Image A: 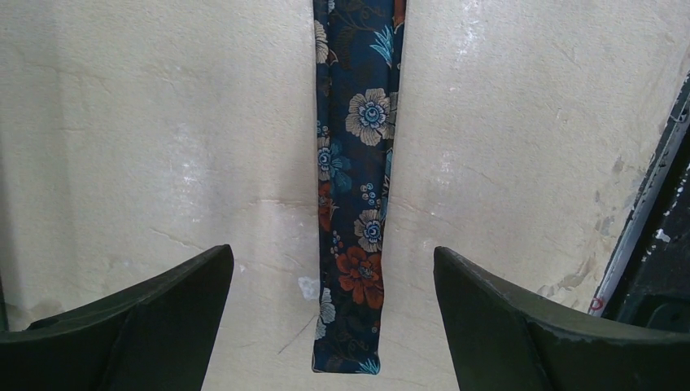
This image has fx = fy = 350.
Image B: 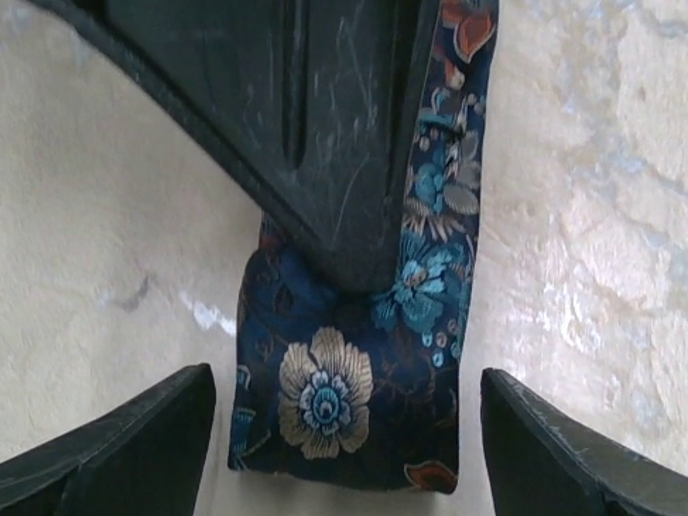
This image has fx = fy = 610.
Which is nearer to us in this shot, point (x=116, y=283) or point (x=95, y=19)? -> point (x=95, y=19)
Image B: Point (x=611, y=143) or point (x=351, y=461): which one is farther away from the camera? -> point (x=611, y=143)
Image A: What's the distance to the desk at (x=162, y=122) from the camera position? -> 17.4 centimeters
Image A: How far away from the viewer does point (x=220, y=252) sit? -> 13.6 centimeters
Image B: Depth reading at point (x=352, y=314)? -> 14.0 centimeters
